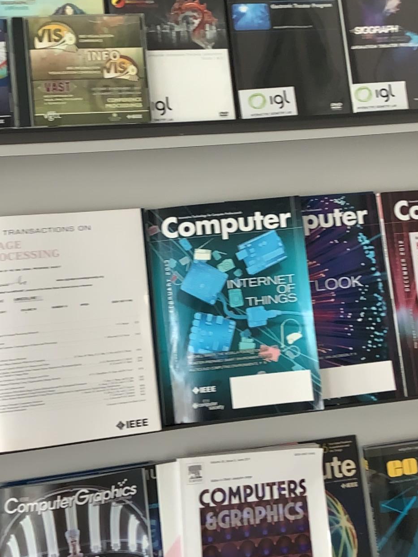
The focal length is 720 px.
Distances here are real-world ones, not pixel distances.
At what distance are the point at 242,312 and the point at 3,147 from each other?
0.35 metres

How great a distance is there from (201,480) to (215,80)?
56 cm

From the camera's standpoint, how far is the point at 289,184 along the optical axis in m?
0.97

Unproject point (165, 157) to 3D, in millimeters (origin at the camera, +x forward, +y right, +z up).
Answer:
(948, -59, 161)

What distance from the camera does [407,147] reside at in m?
1.00

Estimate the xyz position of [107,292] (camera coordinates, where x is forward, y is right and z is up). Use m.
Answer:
(0.89, -0.12, -0.02)

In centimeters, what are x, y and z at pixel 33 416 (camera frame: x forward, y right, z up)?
(85, -21, -16)

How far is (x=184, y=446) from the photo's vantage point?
3.38 feet

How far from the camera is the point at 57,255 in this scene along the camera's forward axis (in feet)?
2.88

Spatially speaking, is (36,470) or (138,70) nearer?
(138,70)

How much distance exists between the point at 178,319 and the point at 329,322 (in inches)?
7.8

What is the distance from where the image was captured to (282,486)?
3.43 feet

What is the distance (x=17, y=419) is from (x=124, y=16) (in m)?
0.48

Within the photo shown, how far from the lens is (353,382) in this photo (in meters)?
0.94

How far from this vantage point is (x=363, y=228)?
37.8 inches

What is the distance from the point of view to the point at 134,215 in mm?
910

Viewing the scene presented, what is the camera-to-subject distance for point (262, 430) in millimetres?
1067

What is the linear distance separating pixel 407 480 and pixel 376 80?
0.60m

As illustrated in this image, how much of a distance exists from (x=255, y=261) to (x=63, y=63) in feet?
1.12
